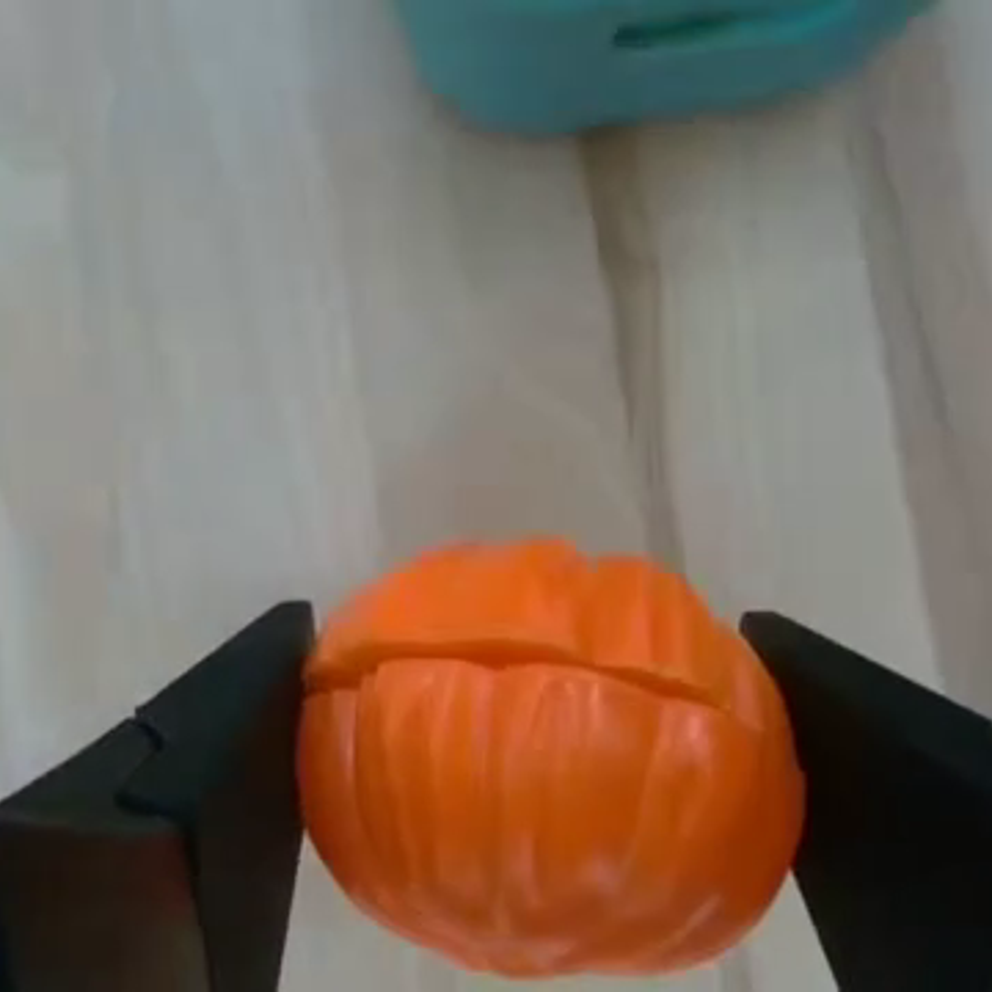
Sideways move to line up with the orange at column 546, row 756, please.
Answer: 0.4 centimetres to the left.
